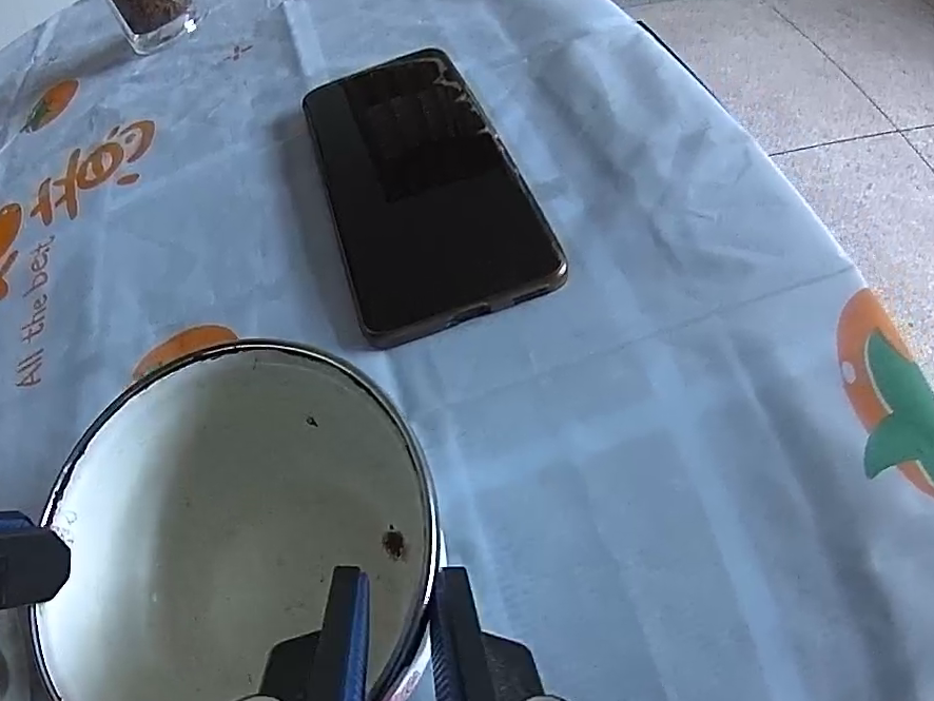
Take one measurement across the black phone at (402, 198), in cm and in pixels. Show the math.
Real span ≈ 7.4 cm
Opposite edges: (335, 222), (511, 162)
Apparent span = sqrt((511 - 335)^2 + (222 - 162)^2) = 186 px
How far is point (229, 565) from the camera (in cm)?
17.3
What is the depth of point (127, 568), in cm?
16.6
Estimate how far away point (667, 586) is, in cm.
16.4
